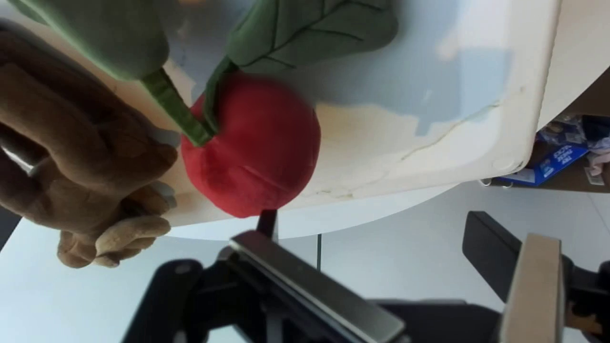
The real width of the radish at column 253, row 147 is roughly 54 mm.
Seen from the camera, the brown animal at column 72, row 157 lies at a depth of 188 mm.
